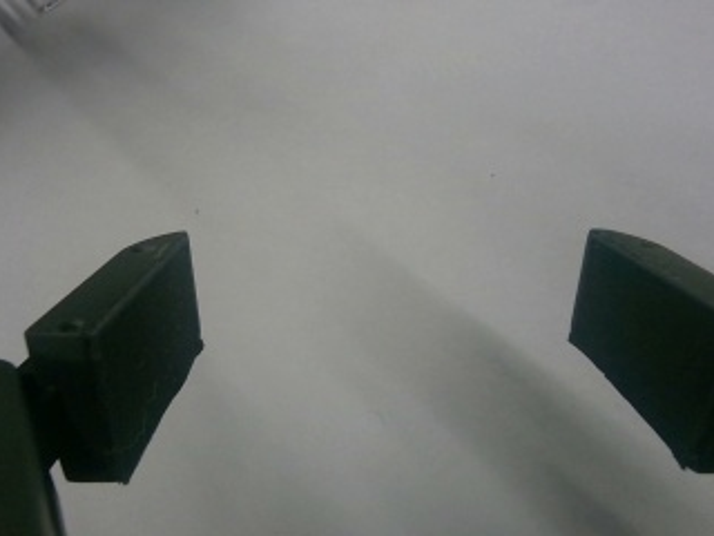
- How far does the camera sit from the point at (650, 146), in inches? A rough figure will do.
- 6in from the camera.
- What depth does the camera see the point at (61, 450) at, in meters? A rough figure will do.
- That's 0.07m.
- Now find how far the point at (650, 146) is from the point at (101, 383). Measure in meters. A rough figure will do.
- Approximately 0.17m.
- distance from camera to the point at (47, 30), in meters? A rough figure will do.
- About 0.30m from the camera.
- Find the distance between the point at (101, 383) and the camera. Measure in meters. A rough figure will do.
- 0.07m.
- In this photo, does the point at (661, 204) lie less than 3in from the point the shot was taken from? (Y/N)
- N
